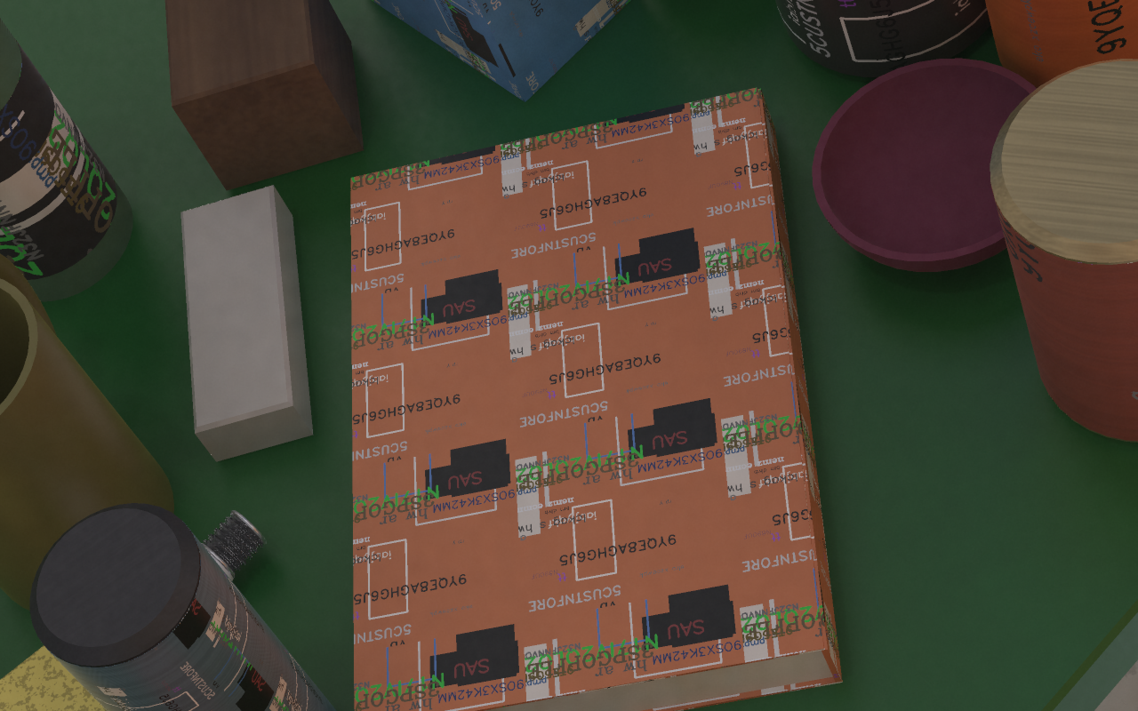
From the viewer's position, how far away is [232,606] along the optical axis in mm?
794

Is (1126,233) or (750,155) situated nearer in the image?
(1126,233)

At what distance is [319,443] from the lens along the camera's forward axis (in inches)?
37.40

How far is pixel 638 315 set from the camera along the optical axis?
35.86 inches

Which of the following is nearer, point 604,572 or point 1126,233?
point 1126,233

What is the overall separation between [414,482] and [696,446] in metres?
0.10

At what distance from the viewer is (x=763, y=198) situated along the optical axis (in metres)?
0.92

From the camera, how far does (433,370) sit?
923 mm

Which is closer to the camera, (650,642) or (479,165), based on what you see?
(650,642)

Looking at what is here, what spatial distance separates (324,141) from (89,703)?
24.3 centimetres

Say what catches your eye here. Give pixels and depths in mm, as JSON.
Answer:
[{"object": "bowl", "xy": [918, 163], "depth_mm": 938}, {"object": "book", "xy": [585, 425], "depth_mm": 893}]

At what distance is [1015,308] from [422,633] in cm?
22.5

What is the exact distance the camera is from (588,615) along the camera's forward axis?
0.85m

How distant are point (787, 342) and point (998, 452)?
7.8cm

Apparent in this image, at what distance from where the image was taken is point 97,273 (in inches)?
40.06

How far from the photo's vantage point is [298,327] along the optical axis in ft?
3.19

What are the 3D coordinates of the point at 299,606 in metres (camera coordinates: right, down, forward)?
(-0.092, 0.085, 0.915)

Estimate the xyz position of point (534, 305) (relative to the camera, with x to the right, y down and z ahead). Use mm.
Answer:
(-12, -17, 925)
